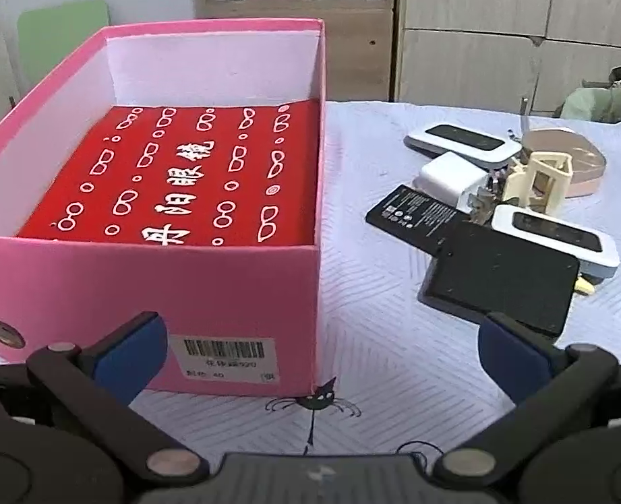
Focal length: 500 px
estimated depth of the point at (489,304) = 28.8 cm
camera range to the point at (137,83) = 42.6 cm
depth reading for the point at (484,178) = 39.0 cm
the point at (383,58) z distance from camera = 121.7 cm
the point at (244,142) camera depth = 40.2 cm
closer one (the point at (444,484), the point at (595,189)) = the point at (444,484)
